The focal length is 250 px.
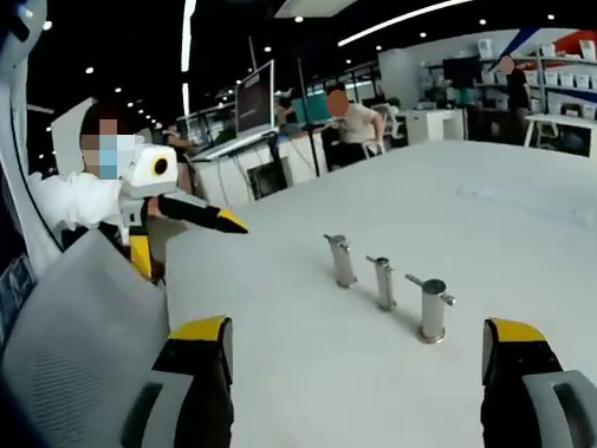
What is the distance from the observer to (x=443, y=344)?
0.18 metres

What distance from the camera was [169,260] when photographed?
48.9cm

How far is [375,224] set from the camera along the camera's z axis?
0.42 m

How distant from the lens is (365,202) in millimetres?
515

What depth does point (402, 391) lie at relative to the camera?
0.15 meters

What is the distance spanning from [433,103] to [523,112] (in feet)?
6.22

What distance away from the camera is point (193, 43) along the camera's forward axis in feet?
9.88

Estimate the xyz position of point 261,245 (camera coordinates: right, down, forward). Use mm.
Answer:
(-67, 39, 454)

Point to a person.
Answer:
(106, 188)

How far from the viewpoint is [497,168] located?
51.7 centimetres

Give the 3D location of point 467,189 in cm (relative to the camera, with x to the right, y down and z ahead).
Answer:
(35.7, -7.2, 44.5)

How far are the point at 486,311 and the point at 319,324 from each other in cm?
17.4

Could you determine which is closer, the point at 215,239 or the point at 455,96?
the point at 215,239

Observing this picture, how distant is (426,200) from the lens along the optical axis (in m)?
0.45

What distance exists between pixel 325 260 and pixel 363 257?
54 millimetres

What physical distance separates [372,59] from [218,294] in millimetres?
5792

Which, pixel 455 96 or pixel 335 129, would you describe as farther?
pixel 455 96

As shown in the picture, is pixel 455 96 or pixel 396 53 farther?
pixel 396 53
